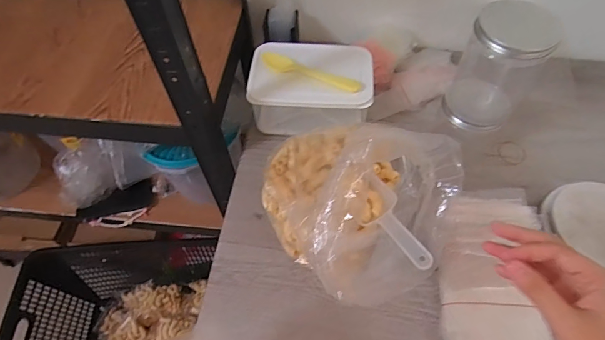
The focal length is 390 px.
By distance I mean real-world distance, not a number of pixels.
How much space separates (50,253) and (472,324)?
112.0 cm

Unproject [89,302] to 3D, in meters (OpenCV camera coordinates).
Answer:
(-0.685, 0.424, 1.252)

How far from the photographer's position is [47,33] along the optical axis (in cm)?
70.3

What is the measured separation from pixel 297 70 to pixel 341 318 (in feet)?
1.174

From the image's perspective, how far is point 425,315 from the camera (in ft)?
1.618

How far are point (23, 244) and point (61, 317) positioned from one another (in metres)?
0.296

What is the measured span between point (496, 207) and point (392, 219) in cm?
14.6

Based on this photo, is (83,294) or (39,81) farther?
(83,294)

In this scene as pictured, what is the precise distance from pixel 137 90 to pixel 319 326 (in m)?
0.437

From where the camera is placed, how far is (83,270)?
46.51 inches

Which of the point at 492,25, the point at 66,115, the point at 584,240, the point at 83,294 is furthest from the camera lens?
the point at 83,294

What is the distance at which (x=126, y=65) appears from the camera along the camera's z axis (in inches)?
25.24

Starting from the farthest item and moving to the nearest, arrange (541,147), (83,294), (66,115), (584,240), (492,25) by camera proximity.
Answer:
(83,294) > (541,147) > (66,115) > (584,240) > (492,25)

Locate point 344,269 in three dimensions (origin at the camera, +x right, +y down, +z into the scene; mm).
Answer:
(54, 129, 505)

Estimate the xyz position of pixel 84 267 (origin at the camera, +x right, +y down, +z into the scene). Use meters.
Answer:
(-0.660, 0.295, 1.178)

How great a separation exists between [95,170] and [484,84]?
78.0 centimetres

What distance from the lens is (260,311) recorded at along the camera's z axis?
50.4 cm

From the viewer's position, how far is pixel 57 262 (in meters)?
1.130

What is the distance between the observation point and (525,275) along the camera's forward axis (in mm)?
285

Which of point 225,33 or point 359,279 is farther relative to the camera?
point 225,33

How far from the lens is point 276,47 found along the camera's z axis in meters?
0.623

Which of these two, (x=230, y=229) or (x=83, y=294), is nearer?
(x=230, y=229)

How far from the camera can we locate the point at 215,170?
0.671m
